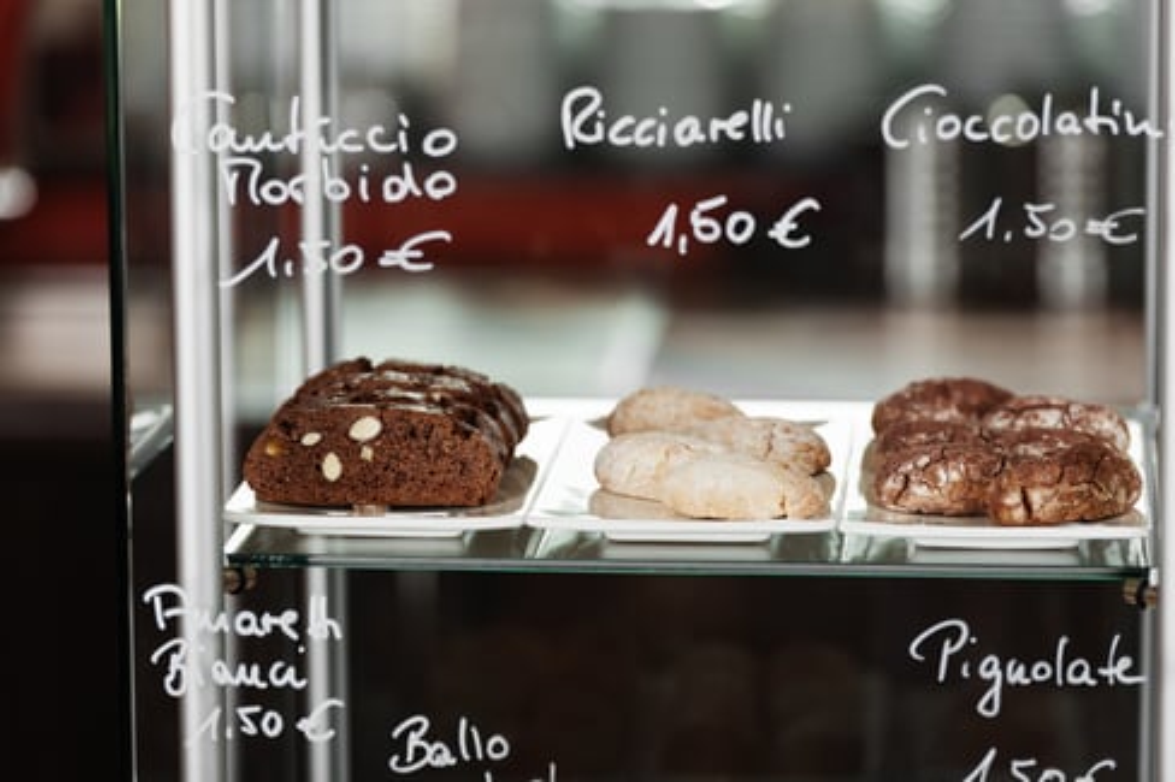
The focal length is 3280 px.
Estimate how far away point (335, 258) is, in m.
1.621
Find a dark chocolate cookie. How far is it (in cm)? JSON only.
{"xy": [1060, 480], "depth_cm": 140.2}
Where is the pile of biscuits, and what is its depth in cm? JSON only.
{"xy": [998, 455], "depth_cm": 144.0}
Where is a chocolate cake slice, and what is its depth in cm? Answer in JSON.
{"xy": [388, 439], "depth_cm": 146.0}
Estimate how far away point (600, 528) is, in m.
1.427
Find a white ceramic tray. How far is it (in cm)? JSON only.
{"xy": [656, 518], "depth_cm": 143.2}
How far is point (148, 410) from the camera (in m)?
1.414
